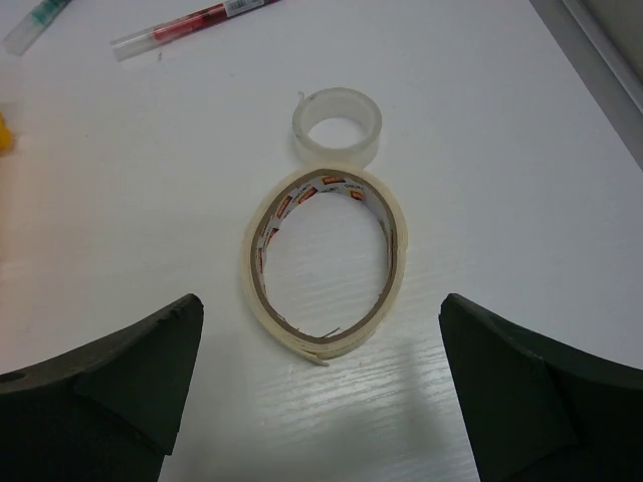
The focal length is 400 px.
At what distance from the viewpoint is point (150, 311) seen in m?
0.201

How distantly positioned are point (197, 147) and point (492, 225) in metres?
0.181

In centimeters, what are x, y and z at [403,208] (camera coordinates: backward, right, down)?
(-22.0, 4.3, -2.0)

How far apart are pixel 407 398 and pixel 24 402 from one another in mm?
152

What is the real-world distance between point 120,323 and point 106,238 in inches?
2.04

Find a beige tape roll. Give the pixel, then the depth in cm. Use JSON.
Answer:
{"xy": [257, 263], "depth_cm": 19.5}

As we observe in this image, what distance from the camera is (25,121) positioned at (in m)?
0.259

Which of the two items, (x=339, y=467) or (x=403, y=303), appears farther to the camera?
(x=403, y=303)

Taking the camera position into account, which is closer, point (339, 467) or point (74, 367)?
point (74, 367)

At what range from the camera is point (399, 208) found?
207 mm

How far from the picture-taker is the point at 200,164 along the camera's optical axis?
0.239 metres

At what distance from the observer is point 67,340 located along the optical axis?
0.196 meters

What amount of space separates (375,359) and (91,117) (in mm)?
236

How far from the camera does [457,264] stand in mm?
206

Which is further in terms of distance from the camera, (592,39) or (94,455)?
(592,39)

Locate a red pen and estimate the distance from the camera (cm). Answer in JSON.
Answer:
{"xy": [191, 21], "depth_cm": 28.2}

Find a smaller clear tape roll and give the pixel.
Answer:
(338, 152)

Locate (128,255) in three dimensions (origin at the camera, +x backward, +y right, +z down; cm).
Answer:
(-21.5, -10.8, 0.7)

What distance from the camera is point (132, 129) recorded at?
253mm

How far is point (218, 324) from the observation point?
196mm
